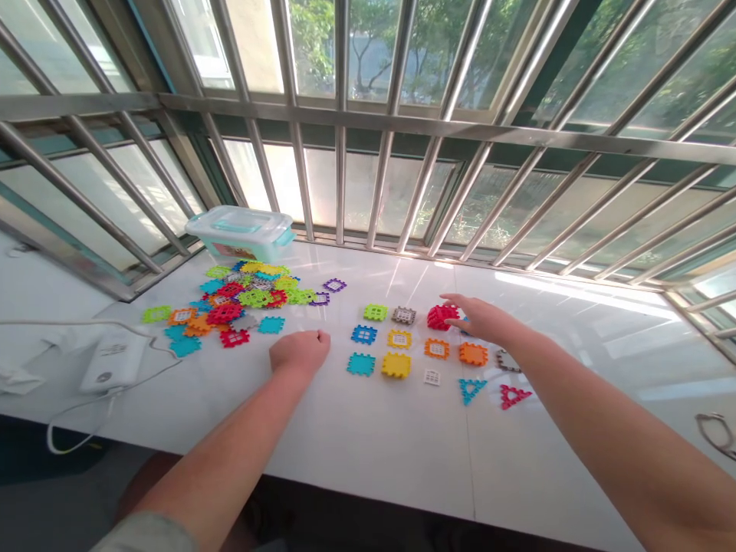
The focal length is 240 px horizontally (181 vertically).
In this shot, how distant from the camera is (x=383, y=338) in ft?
1.71

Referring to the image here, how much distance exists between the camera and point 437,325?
548 millimetres

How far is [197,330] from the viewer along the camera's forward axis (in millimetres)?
493

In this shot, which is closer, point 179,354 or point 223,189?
point 179,354

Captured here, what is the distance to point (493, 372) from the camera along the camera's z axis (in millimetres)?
482

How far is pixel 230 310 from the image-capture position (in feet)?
1.72

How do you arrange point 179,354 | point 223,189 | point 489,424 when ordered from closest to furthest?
point 489,424
point 179,354
point 223,189

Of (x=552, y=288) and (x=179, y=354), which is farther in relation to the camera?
(x=552, y=288)

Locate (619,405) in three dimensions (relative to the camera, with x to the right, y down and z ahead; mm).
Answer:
(282, 192, 268)

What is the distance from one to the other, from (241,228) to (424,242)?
0.55 meters

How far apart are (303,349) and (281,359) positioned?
4.2cm

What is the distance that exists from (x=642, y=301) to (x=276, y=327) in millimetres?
1054

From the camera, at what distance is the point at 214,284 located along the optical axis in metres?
0.60

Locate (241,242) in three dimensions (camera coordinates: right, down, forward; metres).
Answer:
(-0.339, -0.118, 0.631)

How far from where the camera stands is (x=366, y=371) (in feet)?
1.51

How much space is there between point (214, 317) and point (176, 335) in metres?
0.09

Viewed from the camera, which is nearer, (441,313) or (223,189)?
(441,313)

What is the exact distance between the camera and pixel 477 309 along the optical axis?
0.43 metres

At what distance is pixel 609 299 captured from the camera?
75.4 cm

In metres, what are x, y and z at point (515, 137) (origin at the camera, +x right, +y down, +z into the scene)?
(0.271, -0.337, 0.453)

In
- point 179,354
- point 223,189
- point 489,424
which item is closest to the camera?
point 489,424

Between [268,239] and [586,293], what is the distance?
980 millimetres

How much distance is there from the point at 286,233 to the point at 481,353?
2.012ft
